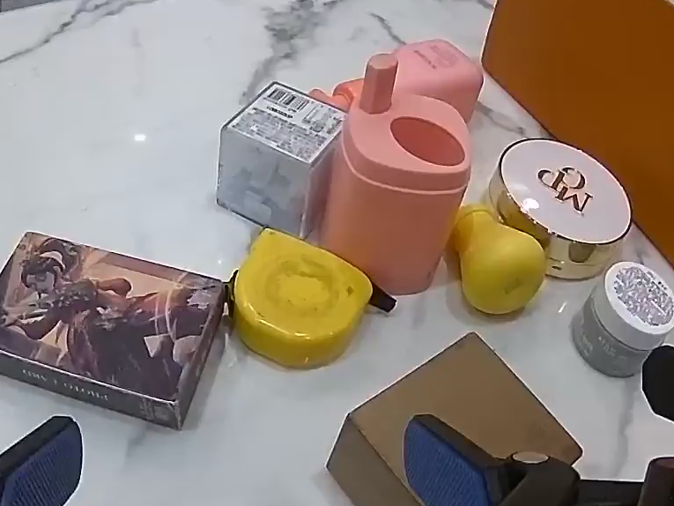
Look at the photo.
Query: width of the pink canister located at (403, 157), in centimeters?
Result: about 4.8cm
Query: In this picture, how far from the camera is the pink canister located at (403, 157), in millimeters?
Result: about 220mm
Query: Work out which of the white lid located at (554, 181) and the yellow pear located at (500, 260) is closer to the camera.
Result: the yellow pear
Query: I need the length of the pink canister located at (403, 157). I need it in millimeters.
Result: about 71mm
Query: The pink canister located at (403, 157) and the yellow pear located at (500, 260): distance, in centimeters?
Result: about 5.7cm
